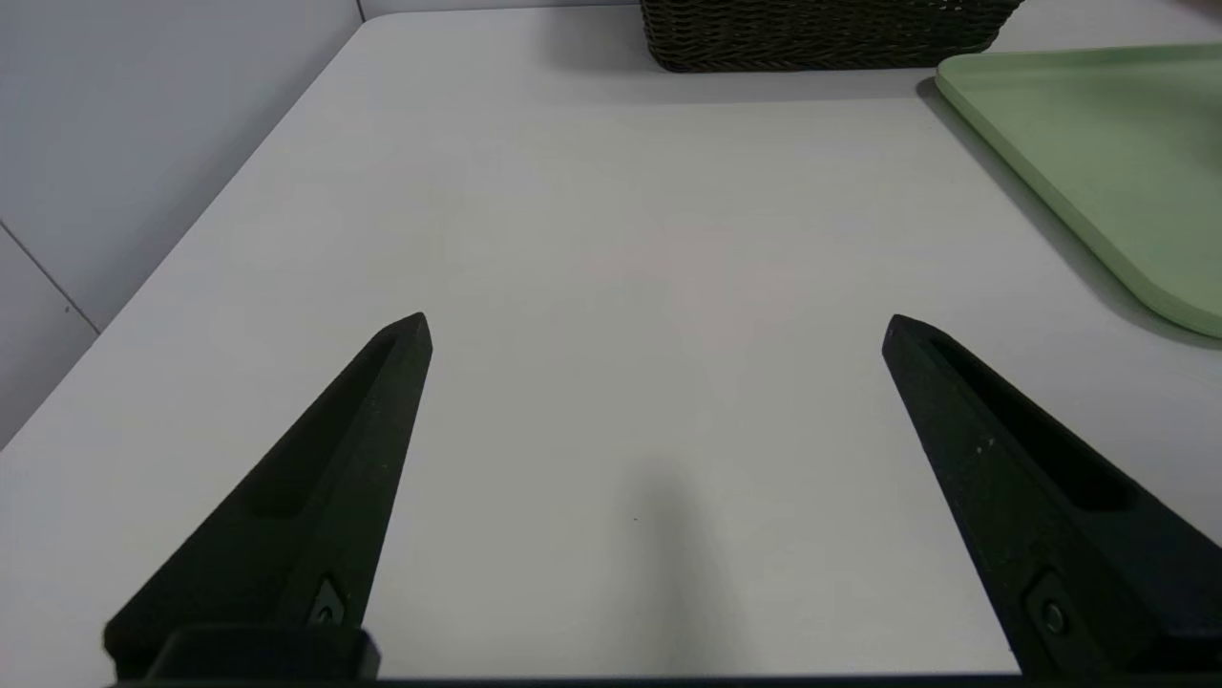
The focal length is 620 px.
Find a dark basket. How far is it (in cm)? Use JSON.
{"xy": [821, 38], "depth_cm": 41.3}
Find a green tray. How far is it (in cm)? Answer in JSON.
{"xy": [1099, 143], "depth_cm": 34.2}
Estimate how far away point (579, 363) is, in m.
0.24
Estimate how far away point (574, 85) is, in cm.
43.1
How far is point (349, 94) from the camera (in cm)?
43.5
